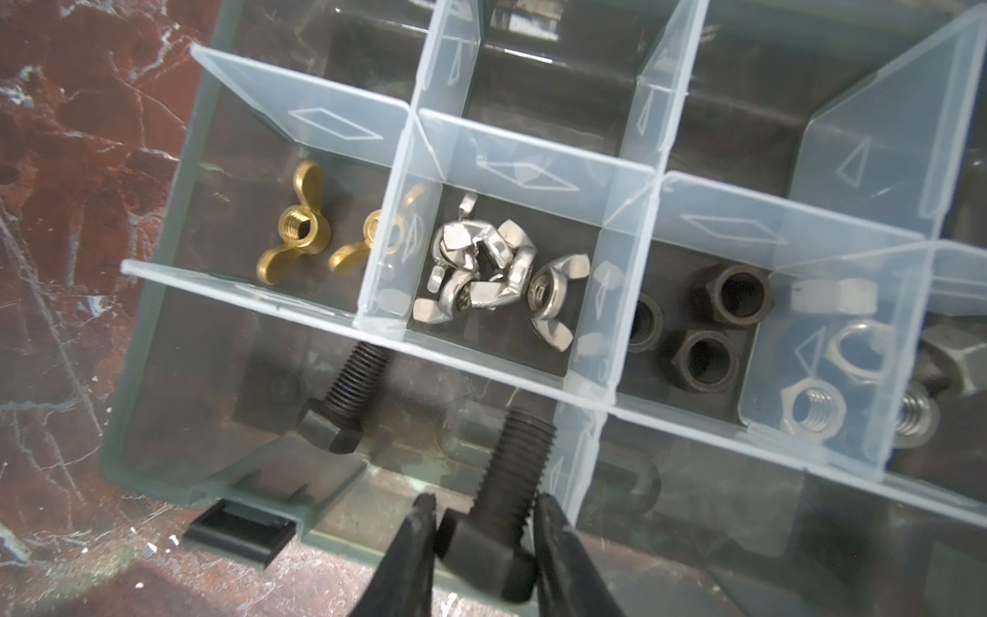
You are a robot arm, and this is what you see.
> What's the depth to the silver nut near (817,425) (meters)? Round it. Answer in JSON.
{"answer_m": 0.11}
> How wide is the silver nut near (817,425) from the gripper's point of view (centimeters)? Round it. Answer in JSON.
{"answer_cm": 2}
